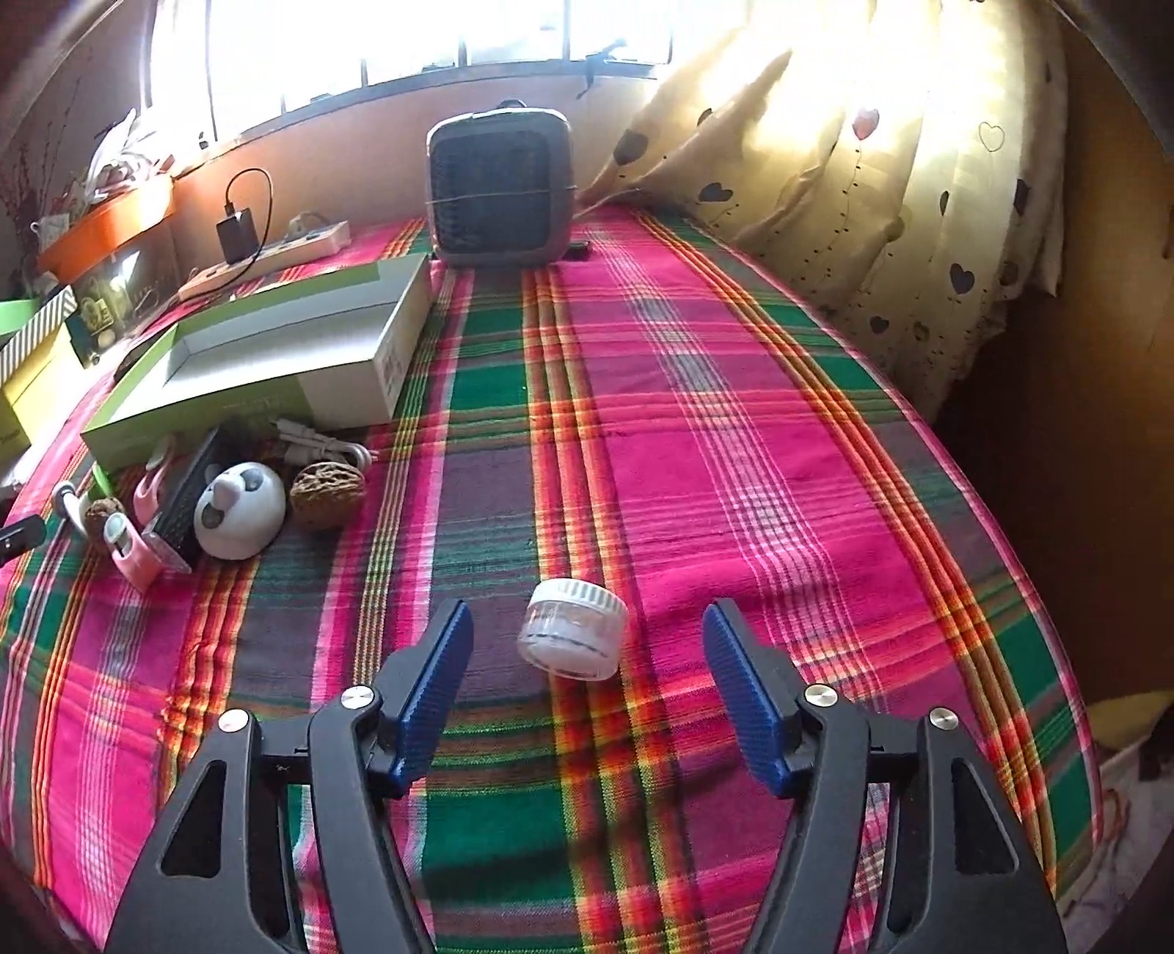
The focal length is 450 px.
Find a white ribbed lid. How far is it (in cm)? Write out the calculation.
Pixel: (569, 591)
Edge pixels: (535, 588), (626, 608)
Size in pixels = √((626 − 535)² + (608 − 588)²) = 93 px
Real size ≈ 2.4 cm
Depth = focal length × real size ÷ size in pixels = 450 × 2.4 ÷ 93 = 11.6 cm
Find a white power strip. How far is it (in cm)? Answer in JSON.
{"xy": [320, 243], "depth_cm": 39.6}
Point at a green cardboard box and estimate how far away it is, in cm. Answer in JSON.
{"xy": [320, 352], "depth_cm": 24.3}
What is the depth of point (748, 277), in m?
0.33
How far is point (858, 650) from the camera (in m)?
0.12
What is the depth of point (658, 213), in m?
0.49
